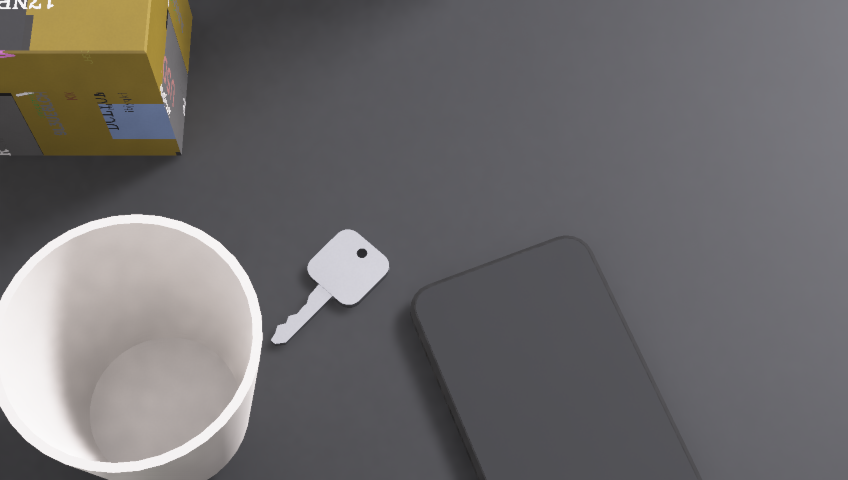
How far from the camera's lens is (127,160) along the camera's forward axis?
0.565 meters

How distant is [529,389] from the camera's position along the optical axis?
0.518m

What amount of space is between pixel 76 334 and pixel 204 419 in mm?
55

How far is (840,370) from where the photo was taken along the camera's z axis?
0.529 meters

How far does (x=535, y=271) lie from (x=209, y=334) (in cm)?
12.1

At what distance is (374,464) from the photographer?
0.516 m

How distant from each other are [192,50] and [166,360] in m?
0.132

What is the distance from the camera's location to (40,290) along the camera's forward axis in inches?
18.60

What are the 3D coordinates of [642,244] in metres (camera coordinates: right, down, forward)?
(0.082, 0.002, 0.550)

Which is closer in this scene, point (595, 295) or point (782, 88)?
point (595, 295)

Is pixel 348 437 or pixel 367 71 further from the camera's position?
pixel 367 71

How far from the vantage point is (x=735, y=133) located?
568 mm

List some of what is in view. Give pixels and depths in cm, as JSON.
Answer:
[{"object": "cup", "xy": [131, 350], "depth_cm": 52.9}]

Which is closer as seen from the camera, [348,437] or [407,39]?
[348,437]

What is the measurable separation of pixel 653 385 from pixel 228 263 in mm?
160

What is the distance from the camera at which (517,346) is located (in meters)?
0.525

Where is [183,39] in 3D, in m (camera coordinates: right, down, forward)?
(-0.094, -0.078, 0.569)

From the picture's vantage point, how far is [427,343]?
20.70 inches
